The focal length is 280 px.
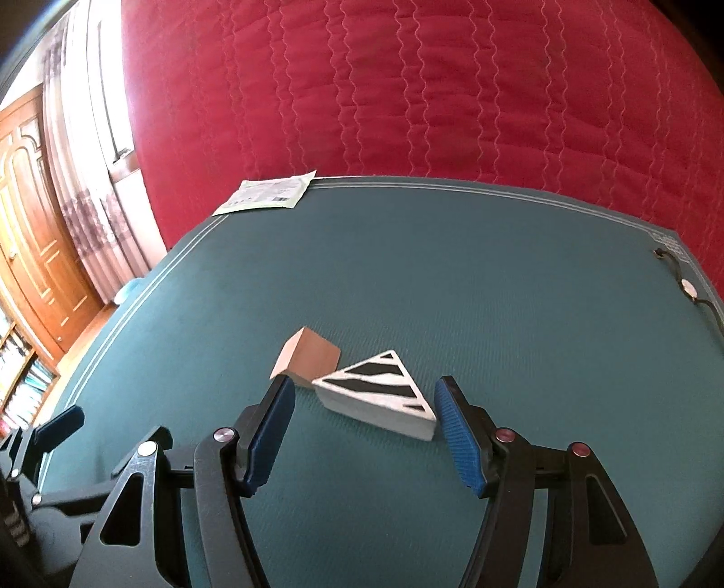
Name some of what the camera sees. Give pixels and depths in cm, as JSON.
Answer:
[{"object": "triangular wedge", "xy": [379, 392], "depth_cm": 11.5}, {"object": "plain wooden block", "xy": [310, 361], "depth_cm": 15.1}, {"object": "green mat", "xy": [498, 281], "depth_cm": 19.8}]

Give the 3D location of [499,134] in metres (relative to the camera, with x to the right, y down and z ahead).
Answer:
(0.184, -0.232, 0.293)

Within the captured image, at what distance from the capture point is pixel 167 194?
1.783 ft

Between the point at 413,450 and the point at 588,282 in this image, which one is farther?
the point at 588,282

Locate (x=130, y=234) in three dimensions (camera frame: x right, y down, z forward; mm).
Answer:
(-1455, -448, 1247)

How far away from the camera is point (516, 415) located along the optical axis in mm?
125

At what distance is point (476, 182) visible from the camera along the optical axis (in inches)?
13.23

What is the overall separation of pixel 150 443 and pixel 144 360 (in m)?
0.169

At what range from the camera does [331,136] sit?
1.200 feet

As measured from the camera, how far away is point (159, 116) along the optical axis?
39.7 centimetres

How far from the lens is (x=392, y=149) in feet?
1.169

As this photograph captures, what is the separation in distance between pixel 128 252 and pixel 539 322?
199.7 cm

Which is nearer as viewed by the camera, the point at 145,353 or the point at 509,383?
the point at 509,383

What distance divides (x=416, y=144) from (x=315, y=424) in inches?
14.47

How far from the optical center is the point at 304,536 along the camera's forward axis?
0.311ft

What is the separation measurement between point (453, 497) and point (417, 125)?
1.323ft

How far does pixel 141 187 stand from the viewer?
1.008m

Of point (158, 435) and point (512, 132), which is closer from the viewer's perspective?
point (158, 435)
